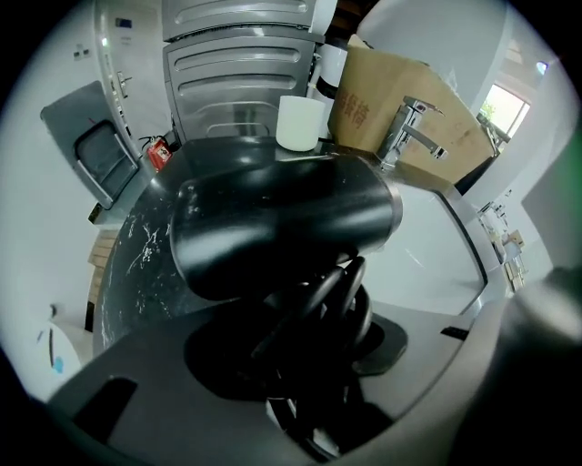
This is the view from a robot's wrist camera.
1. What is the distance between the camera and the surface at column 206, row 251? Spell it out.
seven centimetres
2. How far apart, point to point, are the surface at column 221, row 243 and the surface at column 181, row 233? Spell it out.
three centimetres
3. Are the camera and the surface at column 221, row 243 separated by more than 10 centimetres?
nope
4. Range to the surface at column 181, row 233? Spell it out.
seven centimetres
